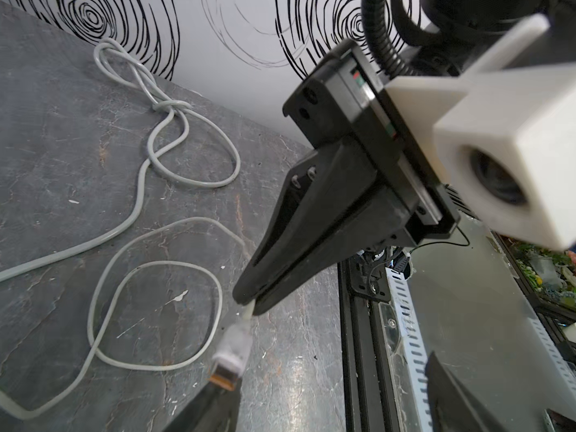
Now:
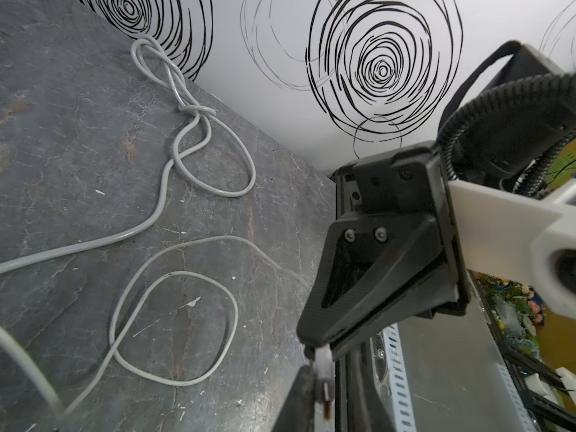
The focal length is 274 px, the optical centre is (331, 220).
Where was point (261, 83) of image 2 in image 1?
[237, 68]
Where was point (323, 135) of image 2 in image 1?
hidden
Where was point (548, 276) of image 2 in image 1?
moved
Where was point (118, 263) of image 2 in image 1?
[97, 268]
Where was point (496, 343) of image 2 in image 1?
[526, 296]
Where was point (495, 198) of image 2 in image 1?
moved
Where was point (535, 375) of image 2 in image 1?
[575, 325]
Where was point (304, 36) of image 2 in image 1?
[271, 6]
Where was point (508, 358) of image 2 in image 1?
[541, 310]
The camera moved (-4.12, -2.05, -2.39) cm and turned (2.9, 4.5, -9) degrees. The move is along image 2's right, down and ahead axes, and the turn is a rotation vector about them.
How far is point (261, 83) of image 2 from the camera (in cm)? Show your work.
Same point in image 1: (237, 68)
Lens distortion: small, but non-square pixels can throw off triangulation
Depth ≈ 59.6 cm
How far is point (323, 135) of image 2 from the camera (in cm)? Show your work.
Same point in image 1: hidden, so can't triangulate
Depth ≈ 66.1 cm
